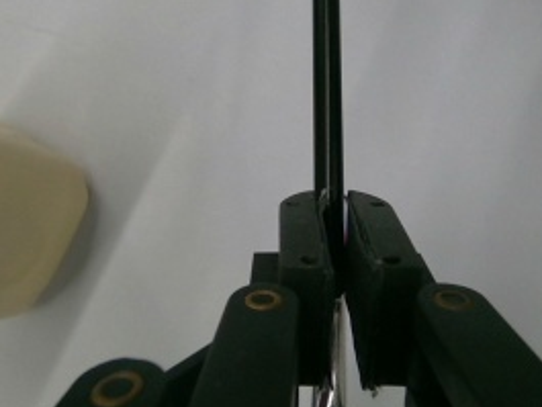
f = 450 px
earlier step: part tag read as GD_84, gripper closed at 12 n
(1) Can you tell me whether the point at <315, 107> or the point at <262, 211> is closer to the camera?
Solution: The point at <315, 107>.
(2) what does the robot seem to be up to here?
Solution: gripping something long and thin
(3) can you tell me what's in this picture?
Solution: a black gripper with its jaws around a long thin dark piece over a white surface, with a cream-coloured object partly in view on the left.
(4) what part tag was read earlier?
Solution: GD_84
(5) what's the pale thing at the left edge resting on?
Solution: it's on the white surface.
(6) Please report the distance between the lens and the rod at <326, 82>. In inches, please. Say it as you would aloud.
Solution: Four inches.
